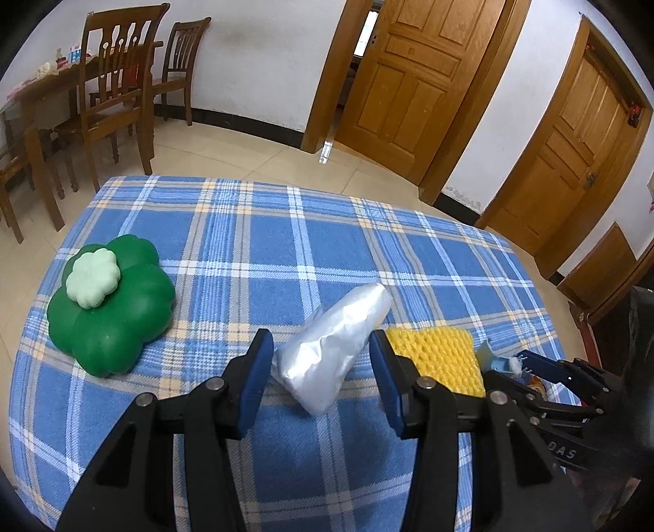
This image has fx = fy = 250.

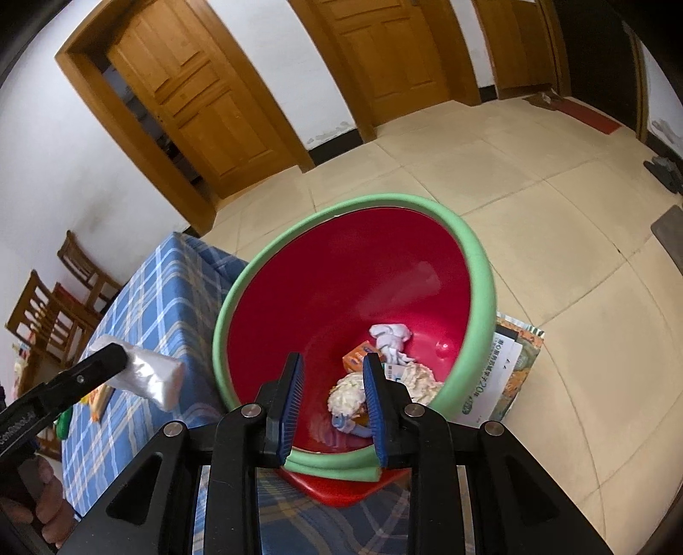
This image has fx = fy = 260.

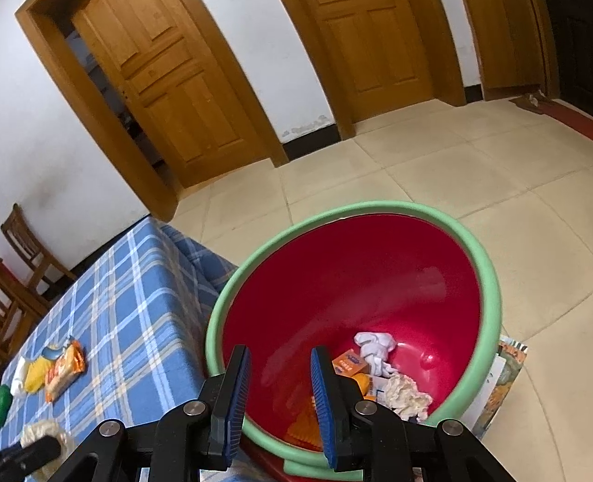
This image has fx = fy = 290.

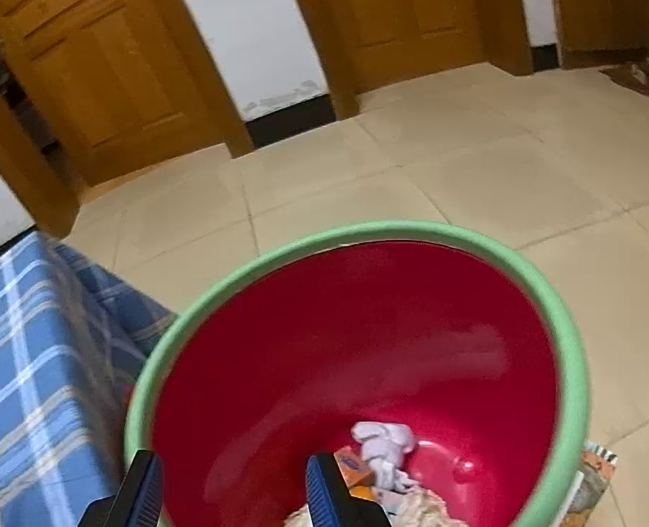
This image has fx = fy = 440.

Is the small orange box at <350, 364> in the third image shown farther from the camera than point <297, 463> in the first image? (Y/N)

Y

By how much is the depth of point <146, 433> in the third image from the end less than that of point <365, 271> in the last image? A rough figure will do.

141 mm

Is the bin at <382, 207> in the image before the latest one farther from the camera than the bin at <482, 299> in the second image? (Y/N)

Y

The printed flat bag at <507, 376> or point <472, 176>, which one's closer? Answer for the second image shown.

the printed flat bag at <507, 376>

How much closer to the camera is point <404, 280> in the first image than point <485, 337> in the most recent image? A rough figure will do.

79 mm

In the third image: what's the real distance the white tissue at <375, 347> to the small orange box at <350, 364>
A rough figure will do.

45 mm

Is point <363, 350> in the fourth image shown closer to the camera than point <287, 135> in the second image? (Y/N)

Y

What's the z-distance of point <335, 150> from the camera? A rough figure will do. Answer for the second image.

1519 mm

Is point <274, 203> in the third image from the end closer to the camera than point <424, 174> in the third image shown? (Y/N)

N

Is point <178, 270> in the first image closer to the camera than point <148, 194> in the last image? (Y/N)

Y

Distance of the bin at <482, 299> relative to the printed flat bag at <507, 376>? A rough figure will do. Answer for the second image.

264 mm

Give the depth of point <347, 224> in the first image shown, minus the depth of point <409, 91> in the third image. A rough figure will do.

-1506 mm

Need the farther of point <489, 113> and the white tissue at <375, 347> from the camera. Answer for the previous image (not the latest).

point <489, 113>

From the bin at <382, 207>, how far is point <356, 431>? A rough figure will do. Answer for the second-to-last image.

230 mm

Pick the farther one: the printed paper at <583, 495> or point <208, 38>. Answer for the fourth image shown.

point <208, 38>

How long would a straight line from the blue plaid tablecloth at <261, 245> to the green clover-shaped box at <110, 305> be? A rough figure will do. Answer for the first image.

119 mm

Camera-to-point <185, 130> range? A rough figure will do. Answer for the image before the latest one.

1798 mm

